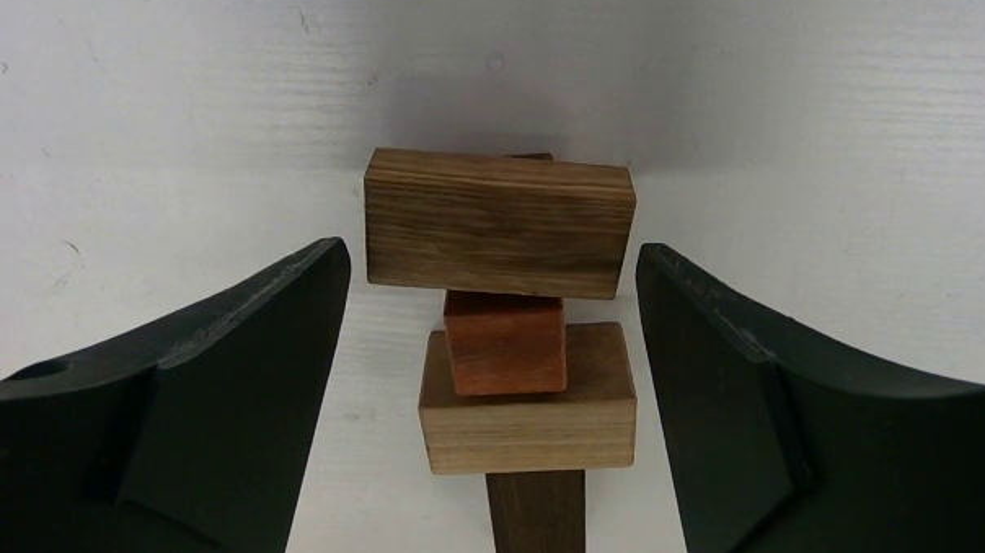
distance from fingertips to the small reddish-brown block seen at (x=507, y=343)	2.5 cm
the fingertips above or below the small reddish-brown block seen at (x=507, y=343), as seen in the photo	Above
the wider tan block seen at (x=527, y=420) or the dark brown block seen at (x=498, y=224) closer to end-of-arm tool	The dark brown block
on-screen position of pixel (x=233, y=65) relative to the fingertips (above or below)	Above
